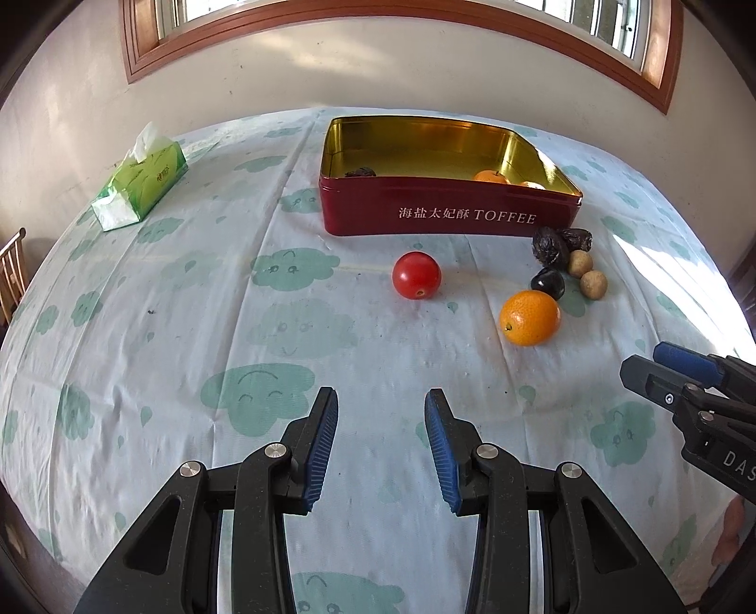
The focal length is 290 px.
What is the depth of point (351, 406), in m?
0.148
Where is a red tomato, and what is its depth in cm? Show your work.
Pixel: (416, 281)
Endpoints: (391, 275), (442, 275)
Apparent size = 442 − 391 = 51 px
True size ≈ 3.1 cm
Distance from the camera = focal length × true size / apparent size = 290 × 3.1 / 51 = 17.6 cm
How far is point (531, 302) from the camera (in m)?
0.153
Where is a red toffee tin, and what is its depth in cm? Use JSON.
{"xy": [449, 215], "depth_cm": 21.4}
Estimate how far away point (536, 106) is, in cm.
49.9
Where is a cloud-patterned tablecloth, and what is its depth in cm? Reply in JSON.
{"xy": [189, 331], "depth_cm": 17.1}
